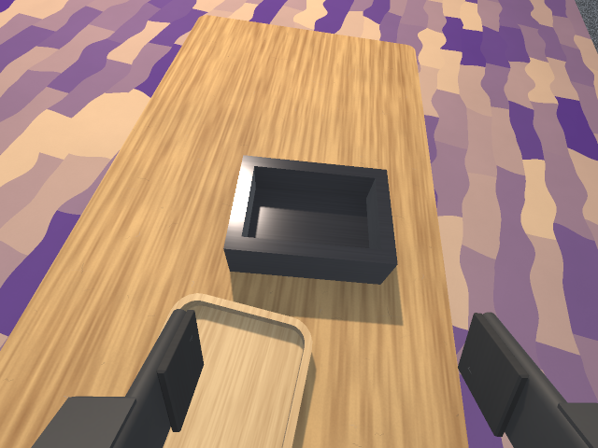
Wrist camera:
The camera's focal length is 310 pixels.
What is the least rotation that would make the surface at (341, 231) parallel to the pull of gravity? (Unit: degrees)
90°
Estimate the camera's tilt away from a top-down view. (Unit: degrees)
32°
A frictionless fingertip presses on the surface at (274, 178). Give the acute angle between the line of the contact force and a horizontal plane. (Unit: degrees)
0°
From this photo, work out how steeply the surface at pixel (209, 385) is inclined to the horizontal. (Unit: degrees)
0°
